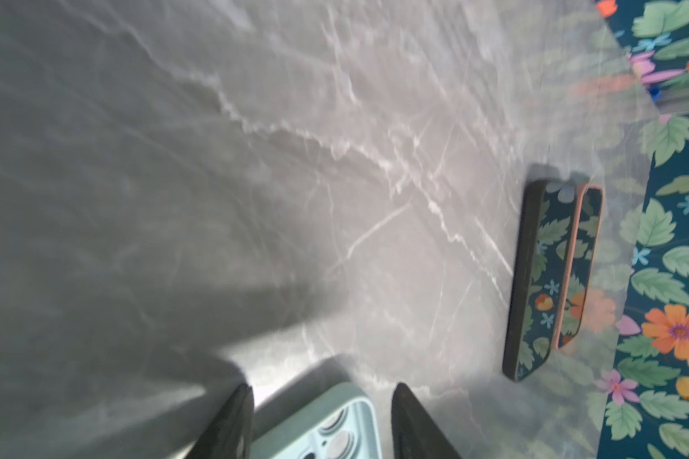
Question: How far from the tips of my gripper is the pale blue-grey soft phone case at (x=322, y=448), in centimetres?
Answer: About 3.2 cm.

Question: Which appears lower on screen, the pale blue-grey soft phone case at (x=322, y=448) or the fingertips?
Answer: The pale blue-grey soft phone case at (x=322, y=448).

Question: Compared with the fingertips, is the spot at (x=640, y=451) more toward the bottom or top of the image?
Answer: Bottom.

